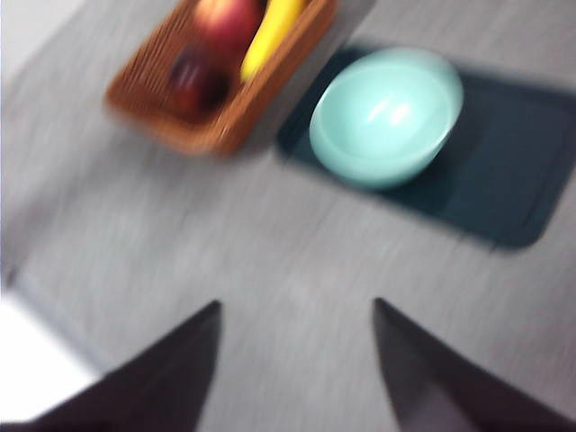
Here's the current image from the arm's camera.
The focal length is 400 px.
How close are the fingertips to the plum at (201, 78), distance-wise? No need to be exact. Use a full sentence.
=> The separation between the fingertips and the plum at (201, 78) measures 385 mm.
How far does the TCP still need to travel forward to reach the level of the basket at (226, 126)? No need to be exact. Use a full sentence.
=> In the gripper's forward direction, the gap from the tips to the basket at (226, 126) measures 298 mm.
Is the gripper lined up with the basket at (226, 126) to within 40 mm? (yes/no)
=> no
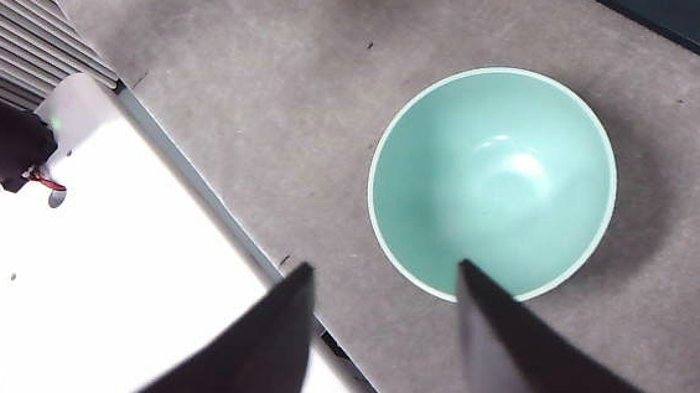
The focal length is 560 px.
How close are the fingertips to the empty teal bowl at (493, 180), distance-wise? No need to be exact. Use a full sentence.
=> The separation between the fingertips and the empty teal bowl at (493, 180) measures 209 mm.
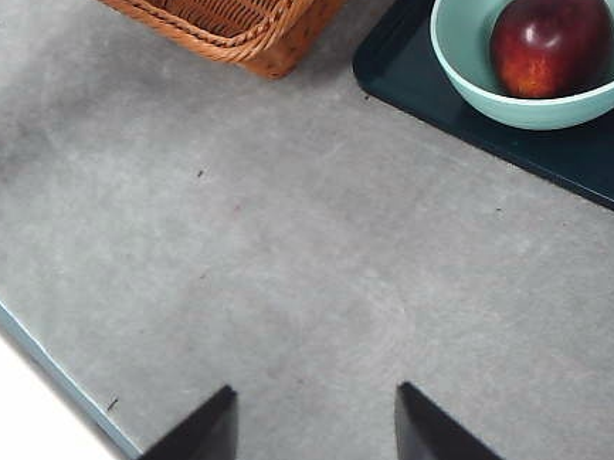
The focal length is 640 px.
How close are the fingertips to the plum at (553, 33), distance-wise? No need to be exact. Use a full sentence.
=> The separation between the fingertips and the plum at (553, 33) measures 269 mm.
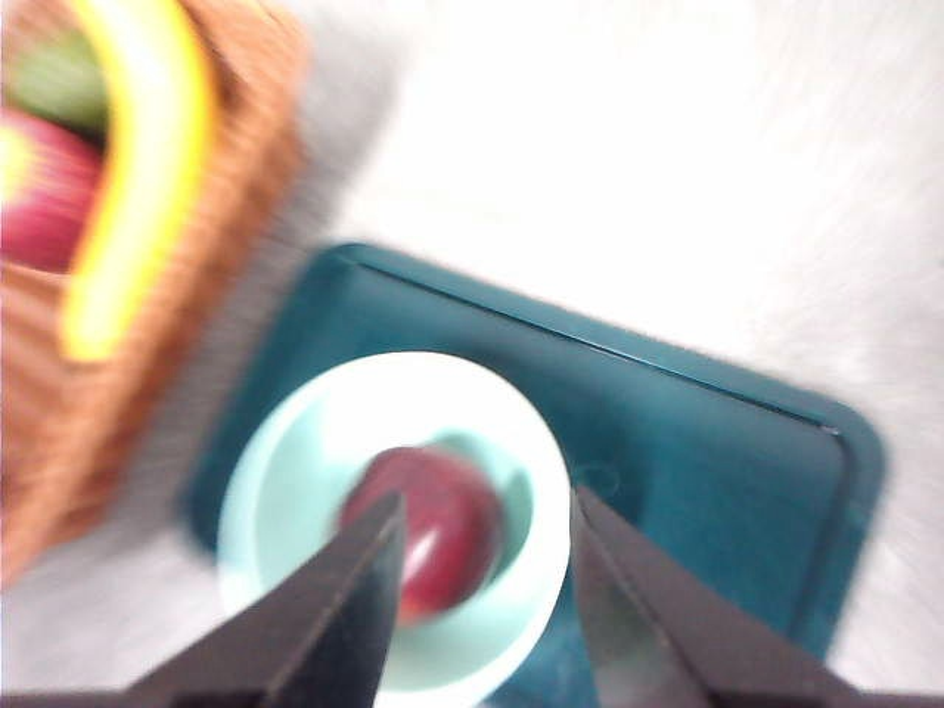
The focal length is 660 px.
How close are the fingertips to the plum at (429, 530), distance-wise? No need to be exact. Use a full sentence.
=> The separation between the fingertips and the plum at (429, 530) measures 108 mm.
